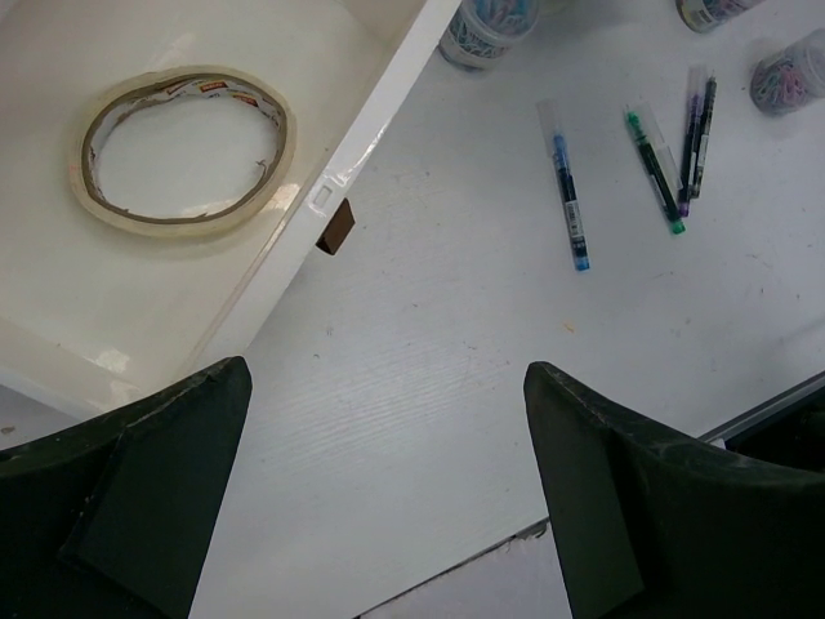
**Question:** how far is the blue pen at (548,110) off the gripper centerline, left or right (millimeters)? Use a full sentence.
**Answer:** The sideways correction needed to align the end effector with the blue pen at (548,110) is 123 millimeters right.

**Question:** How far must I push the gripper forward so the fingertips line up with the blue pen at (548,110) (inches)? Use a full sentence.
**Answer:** The gripper's remaining advance to be level with the blue pen at (548,110) is 12.3 inches.

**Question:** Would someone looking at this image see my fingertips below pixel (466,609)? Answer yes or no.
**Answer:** No.

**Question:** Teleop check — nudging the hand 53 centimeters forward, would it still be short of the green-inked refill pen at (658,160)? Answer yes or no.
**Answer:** No

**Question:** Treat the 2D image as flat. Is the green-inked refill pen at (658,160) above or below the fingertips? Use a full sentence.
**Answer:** The green-inked refill pen at (658,160) appears above the fingertips in the 2D image.

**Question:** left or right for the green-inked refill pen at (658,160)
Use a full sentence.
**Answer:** Horizontally, the green-inked refill pen at (658,160) is offset from the gripper to the right.

